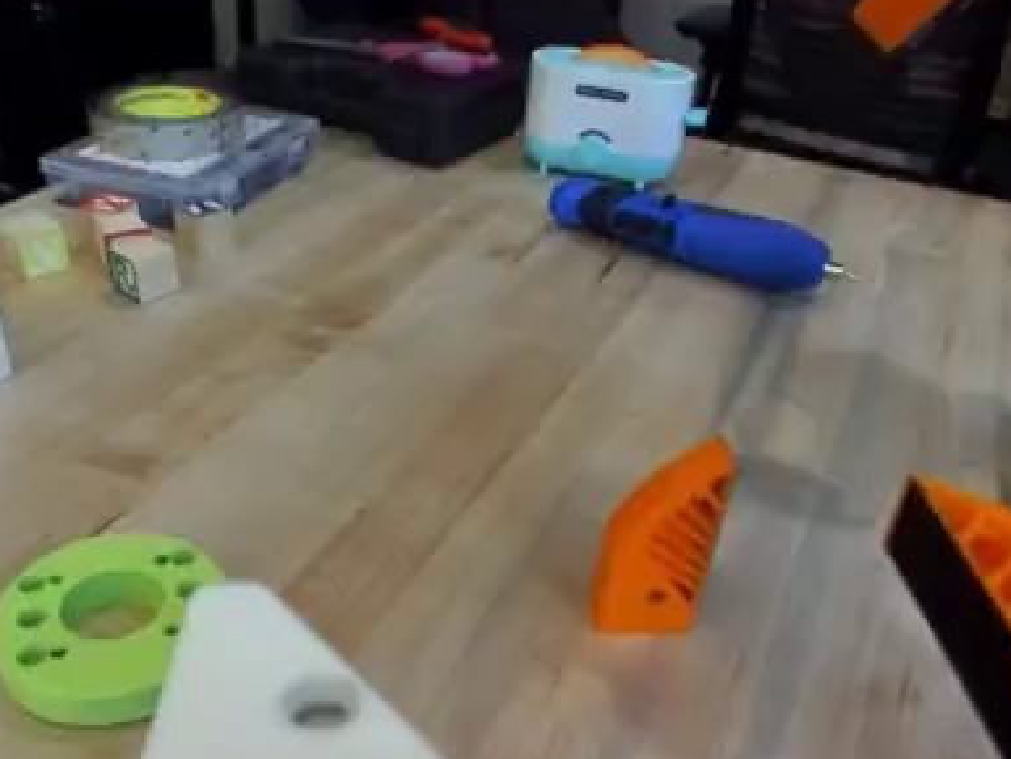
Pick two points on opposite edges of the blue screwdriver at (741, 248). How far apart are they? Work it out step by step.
Actual span ≈ 22.6 cm
Edge pixels: (550, 200), (849, 275)
Span in the image = sqrt((849 - 550)^2 + (275 - 200)^2) = 308 px
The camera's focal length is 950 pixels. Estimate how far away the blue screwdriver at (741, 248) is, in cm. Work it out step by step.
Distance from the camera = focal length * actual span / span in the image = 950 * 22.6 / 308 = 69.7 cm
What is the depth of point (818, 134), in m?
1.755
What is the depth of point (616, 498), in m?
0.467
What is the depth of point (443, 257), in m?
0.676
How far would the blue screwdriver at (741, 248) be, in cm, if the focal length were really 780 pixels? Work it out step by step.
Distance from the camera = focal length * actual span / span in the image = 780 * 22.6 / 308 = 57.2 cm
